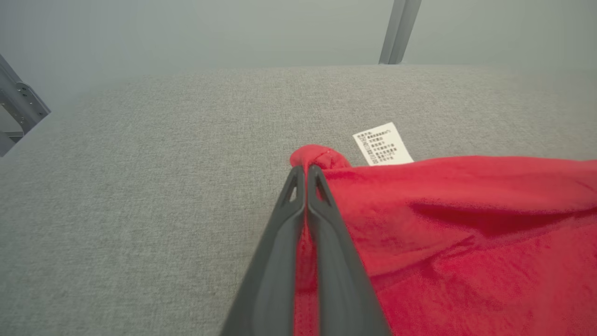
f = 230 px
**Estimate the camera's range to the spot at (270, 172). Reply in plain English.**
Looks like 18.3 cm.

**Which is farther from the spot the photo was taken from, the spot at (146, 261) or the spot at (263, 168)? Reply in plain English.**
The spot at (263, 168) sits farther back.

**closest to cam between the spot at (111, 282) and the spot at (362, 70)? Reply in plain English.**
The spot at (111, 282).

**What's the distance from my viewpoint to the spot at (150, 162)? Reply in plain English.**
The depth is 19.3 cm.

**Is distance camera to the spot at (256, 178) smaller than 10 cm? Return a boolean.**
false

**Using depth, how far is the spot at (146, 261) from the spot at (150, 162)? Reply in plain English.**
Estimated: 8.9 cm.

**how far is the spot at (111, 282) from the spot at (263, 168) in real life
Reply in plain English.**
It's about 12.1 cm.

